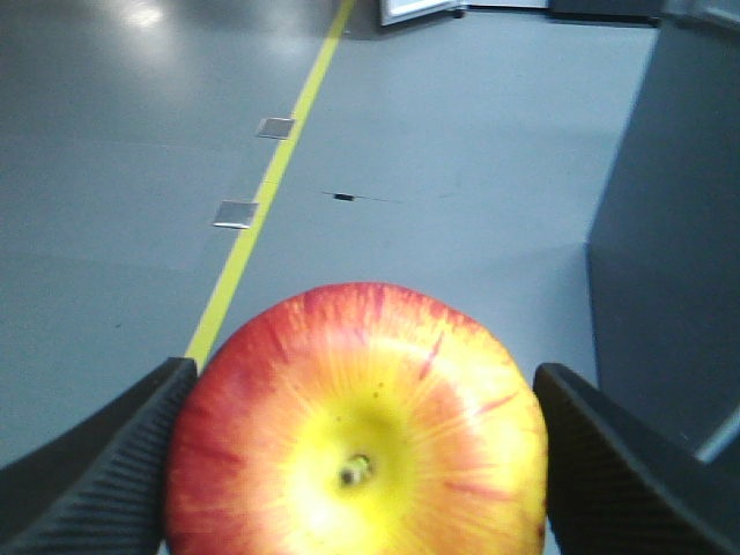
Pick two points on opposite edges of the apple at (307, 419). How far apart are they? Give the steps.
Real size ≈ 7.3 cm
Edges: (178, 419), (542, 419)
Apparent size = 542 - 178 = 364 px
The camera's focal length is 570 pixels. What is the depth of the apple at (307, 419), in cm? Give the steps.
Distance from the camera = focal length · real size / apparent size = 570 · 7.3 / 364 = 11.4 cm
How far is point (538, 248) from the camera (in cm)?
161.1
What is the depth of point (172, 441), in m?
0.11
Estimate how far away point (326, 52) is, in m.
2.38
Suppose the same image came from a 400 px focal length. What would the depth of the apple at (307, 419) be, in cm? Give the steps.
Distance from the camera = focal length · real size / apparent size = 400 · 7.3 / 364 = 8.0 cm
